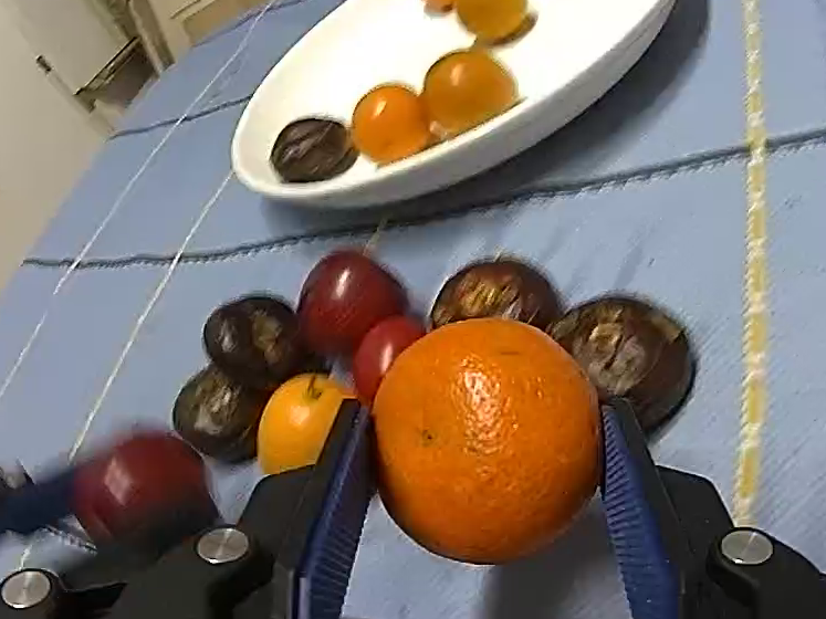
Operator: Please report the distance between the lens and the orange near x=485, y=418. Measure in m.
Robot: 0.107 metres
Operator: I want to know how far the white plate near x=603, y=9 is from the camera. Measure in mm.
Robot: 324 millimetres
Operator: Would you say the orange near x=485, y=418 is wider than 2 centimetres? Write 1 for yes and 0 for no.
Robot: 1
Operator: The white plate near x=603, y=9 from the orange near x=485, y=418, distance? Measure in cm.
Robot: 26.8 centimetres
